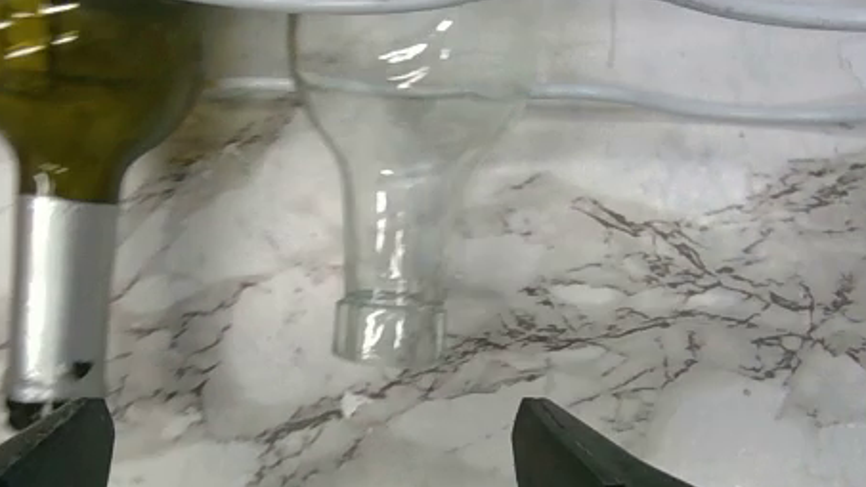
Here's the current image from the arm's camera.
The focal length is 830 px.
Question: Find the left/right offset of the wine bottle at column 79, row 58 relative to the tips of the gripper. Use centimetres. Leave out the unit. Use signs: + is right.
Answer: -6.3

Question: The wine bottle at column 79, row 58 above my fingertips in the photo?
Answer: yes

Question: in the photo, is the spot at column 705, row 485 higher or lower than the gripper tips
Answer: lower

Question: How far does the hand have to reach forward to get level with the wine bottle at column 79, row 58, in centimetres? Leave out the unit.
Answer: 10.5

